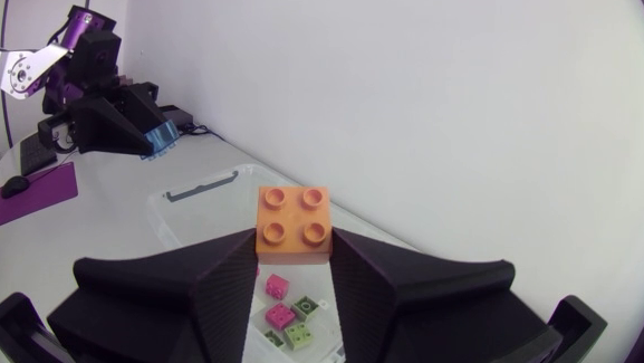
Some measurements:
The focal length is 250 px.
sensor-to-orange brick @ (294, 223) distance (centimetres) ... 10.3
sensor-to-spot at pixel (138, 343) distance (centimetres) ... 2.7
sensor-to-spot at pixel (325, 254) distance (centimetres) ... 9.9
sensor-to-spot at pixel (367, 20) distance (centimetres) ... 47.1
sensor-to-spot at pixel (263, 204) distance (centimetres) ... 10.6
